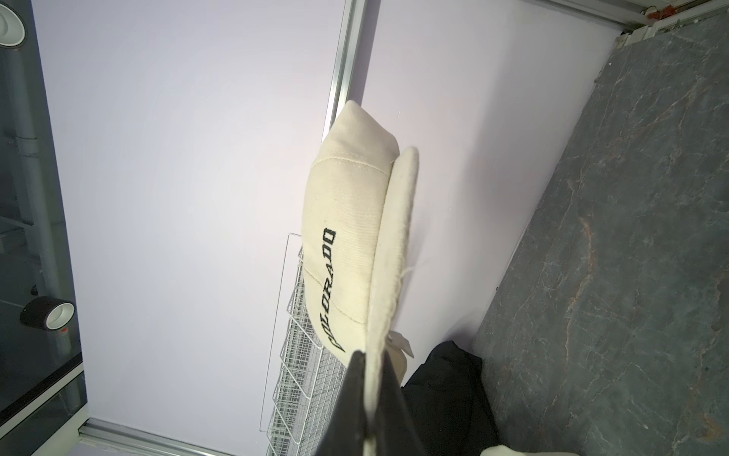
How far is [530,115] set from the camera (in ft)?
1.371

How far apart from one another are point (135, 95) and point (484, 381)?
2.626ft

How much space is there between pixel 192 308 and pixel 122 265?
0.573ft

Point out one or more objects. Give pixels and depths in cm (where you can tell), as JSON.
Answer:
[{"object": "cream COLORADO cap", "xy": [346, 221]}, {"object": "black cap", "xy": [445, 394], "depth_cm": 44.6}]

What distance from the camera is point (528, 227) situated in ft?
1.513

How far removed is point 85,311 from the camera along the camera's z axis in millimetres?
629

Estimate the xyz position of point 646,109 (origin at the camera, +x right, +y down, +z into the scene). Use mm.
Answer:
(333, -124, 302)

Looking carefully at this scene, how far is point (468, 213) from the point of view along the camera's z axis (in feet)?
1.574

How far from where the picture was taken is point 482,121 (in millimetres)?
430

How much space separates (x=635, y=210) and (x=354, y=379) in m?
0.372

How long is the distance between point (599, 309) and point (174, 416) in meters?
1.002

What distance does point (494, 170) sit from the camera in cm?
45.0

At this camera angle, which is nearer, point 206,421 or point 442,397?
point 442,397

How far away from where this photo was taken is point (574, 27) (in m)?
0.378

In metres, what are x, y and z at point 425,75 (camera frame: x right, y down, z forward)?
(0.096, -0.222, 0.418)

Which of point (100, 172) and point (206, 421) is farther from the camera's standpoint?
point (206, 421)

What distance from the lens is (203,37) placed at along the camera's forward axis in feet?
1.373

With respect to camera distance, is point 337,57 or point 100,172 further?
point 100,172
